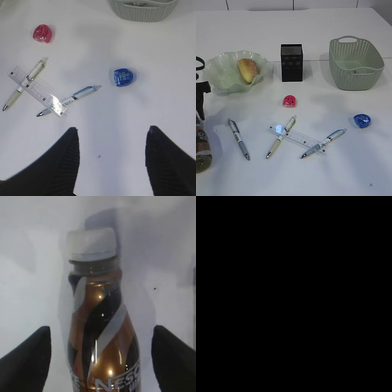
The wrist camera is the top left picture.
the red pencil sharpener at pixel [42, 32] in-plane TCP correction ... left: 15cm, up: 0cm
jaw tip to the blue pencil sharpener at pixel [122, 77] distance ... 30cm
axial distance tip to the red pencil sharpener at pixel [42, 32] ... 38cm
